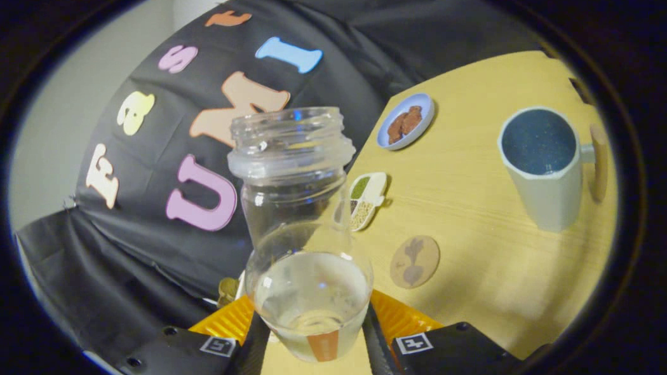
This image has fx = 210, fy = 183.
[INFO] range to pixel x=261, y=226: 7 cm
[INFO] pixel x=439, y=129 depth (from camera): 38 cm
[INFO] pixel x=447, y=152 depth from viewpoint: 33 cm
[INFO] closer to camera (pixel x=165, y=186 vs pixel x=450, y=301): pixel x=450, y=301
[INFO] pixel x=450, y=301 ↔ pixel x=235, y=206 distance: 71 cm
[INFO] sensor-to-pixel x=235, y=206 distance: 69 cm
